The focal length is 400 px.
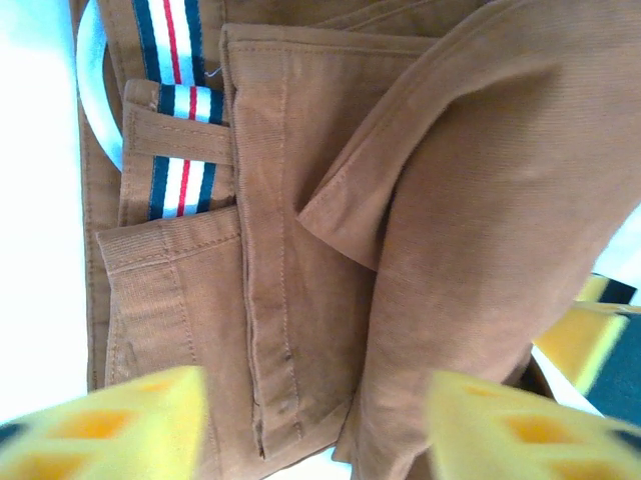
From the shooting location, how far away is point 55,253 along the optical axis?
0.152 metres

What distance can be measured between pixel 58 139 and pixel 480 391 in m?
0.153

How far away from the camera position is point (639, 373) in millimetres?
143

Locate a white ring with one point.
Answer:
[95, 100]

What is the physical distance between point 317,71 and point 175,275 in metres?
0.097

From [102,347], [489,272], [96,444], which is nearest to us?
[96,444]

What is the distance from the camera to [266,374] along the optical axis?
0.623 feet

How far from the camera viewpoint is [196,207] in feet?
0.516

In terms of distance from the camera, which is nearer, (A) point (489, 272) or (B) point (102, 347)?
(A) point (489, 272)

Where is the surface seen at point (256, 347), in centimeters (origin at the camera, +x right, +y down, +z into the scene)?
(-2.6, 4.8, 18.3)

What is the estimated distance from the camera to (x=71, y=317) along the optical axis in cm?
16.4

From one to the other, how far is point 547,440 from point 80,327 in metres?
0.172

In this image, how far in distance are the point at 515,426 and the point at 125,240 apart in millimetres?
137

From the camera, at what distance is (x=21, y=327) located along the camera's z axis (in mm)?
157

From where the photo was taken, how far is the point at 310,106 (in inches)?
6.09

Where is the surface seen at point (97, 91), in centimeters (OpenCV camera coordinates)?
(-7.5, -5.3, 13.6)

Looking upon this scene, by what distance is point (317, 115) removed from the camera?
157 mm

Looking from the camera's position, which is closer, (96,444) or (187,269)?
(96,444)
